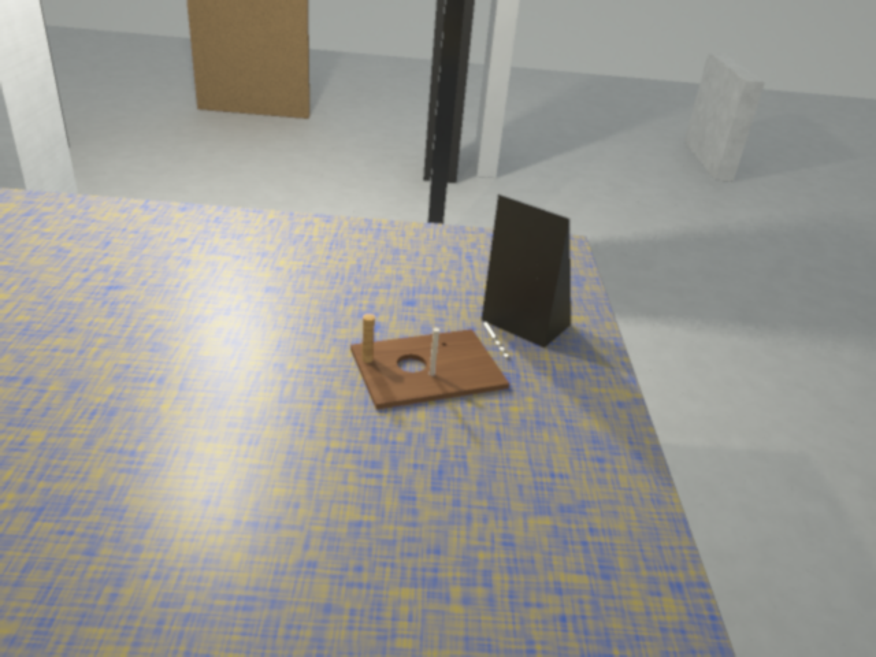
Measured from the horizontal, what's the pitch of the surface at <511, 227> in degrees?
90
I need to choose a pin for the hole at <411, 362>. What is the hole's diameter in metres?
0.040
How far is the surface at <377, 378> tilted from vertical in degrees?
90
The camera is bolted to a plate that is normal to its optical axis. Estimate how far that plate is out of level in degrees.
57
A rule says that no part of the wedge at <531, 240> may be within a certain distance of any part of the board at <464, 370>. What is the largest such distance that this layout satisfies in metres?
0.040
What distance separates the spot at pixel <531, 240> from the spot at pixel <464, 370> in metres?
0.195
